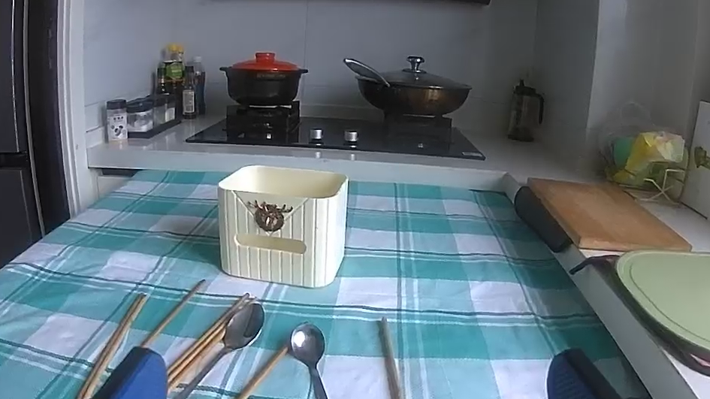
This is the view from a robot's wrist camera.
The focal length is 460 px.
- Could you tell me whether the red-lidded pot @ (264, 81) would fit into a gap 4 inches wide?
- No.
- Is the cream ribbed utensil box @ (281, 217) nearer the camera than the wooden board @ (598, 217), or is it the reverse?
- The cream ribbed utensil box.
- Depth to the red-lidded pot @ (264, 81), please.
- 47.5 inches.
